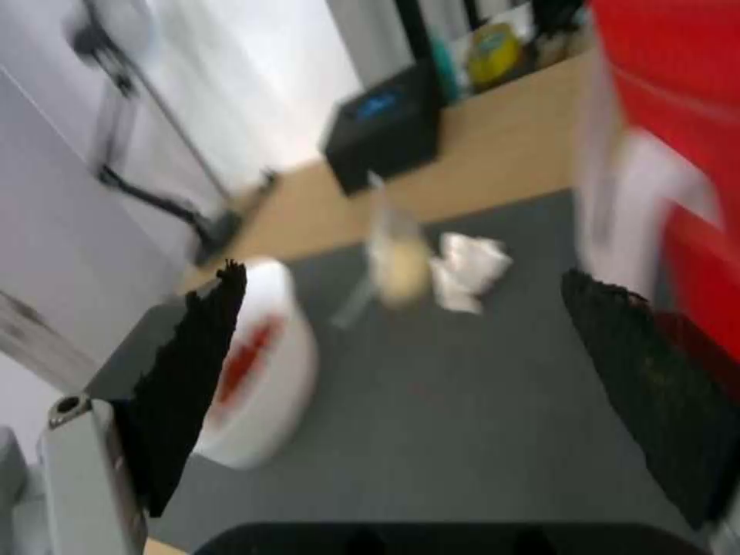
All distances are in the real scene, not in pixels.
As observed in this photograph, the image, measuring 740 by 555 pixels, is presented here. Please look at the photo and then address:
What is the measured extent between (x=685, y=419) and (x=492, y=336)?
35.4 cm

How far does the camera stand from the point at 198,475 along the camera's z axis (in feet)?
1.737

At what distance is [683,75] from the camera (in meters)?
0.116

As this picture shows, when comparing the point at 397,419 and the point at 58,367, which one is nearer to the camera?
the point at 397,419

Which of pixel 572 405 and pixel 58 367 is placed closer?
pixel 572 405

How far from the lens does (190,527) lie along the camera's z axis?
488 mm

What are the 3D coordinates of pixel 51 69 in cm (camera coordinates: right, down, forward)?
(-85.7, -41.7, 99.6)

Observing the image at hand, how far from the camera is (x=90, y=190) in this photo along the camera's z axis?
1192 mm

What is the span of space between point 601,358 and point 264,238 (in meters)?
0.800

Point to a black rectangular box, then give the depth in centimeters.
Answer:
(385,127), 64.2 centimeters

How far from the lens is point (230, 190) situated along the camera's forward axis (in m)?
1.127

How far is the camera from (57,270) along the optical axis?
41.36 inches

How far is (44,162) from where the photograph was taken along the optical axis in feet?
3.581

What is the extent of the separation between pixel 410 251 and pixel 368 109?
12.04 inches

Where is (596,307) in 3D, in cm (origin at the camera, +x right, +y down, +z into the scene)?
(6.1, 0.6, 10.0)

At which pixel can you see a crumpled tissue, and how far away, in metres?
(470, 265), 0.451 metres

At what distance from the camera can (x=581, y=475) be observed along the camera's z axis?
310 millimetres

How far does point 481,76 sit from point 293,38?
1.621 feet

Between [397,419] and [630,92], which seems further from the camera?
[397,419]

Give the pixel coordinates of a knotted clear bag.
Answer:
(398, 262)
